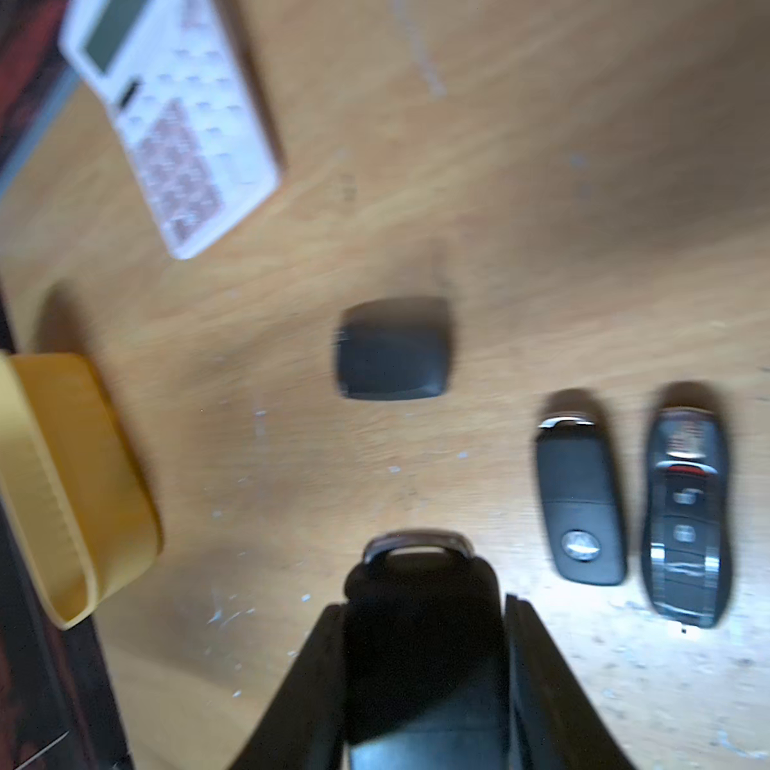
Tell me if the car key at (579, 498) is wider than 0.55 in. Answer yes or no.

Yes

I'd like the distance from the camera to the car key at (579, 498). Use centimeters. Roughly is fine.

18

